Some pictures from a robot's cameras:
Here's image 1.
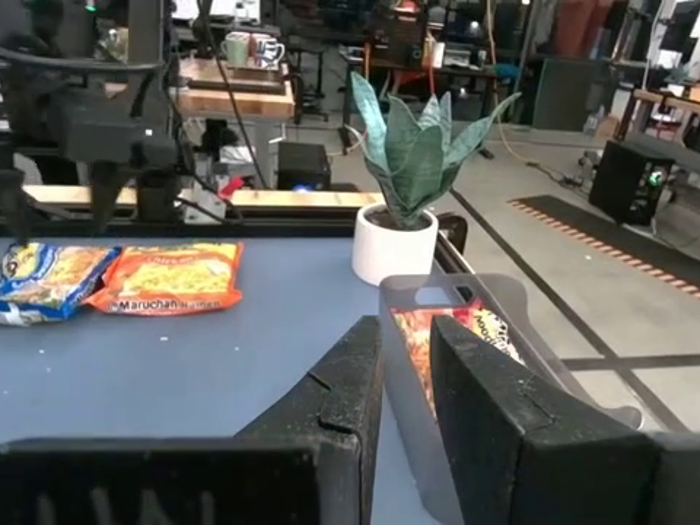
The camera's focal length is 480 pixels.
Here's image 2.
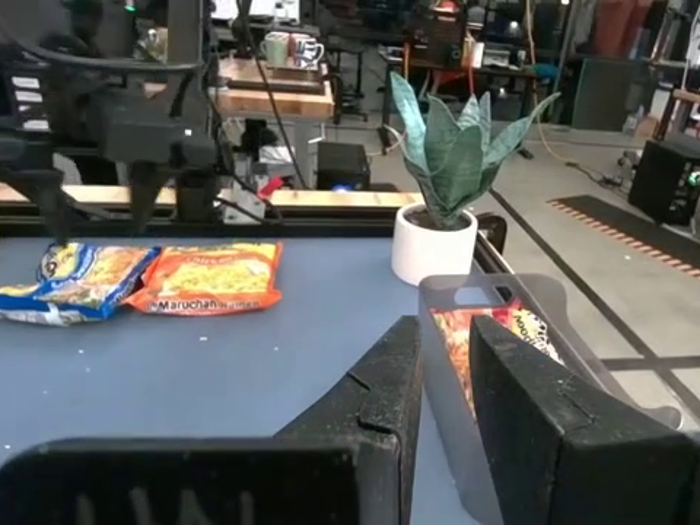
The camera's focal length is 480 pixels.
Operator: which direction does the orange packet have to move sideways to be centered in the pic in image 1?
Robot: right
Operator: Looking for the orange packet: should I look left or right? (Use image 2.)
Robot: left
